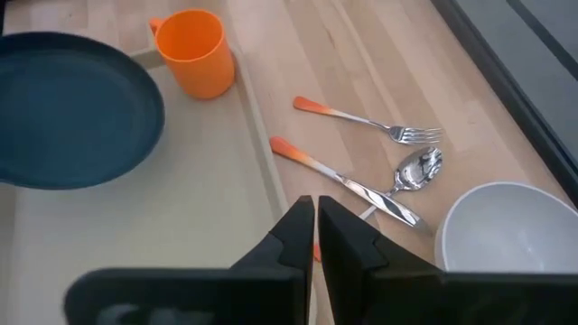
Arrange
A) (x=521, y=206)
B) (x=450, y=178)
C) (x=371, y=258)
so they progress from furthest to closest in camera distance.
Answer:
1. (x=450, y=178)
2. (x=521, y=206)
3. (x=371, y=258)

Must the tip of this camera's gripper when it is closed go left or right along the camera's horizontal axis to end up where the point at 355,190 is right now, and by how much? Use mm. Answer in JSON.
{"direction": "right", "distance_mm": 73}

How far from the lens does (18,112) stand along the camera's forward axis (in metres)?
0.31

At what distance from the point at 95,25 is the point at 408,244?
0.60 meters

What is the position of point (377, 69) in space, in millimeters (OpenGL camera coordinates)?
(134, 140, -446)

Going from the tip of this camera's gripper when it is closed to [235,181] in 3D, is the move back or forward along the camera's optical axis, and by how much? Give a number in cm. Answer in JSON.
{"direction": "forward", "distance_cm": 27.1}

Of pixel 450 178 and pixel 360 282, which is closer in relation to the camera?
pixel 360 282

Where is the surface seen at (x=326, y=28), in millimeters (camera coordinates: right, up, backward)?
(61, 219, -479)

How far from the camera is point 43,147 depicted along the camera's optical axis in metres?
0.32

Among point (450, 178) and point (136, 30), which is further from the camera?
point (136, 30)

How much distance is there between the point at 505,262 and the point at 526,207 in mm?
69

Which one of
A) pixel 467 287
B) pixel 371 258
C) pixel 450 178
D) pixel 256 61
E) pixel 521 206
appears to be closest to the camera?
pixel 467 287

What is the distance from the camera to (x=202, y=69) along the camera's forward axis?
0.36 metres

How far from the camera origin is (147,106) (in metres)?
0.36

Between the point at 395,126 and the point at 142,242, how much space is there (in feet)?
1.18

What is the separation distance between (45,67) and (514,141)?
593 millimetres

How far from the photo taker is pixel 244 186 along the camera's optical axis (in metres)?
0.38

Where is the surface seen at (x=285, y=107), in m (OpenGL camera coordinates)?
(-0.005, 0.078, -0.424)

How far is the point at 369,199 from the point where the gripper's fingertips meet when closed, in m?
0.27

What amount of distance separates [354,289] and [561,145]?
459 mm

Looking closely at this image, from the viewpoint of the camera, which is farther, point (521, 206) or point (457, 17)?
point (457, 17)

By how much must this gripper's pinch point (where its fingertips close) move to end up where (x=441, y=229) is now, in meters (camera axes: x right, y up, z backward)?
(0.143, -0.050, -0.185)

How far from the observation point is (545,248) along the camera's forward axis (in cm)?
33.0

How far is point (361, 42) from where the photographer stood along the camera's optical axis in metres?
0.47

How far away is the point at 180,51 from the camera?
1.317 ft

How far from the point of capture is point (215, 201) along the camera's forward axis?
14.60 inches

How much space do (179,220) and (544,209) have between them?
1.341 ft
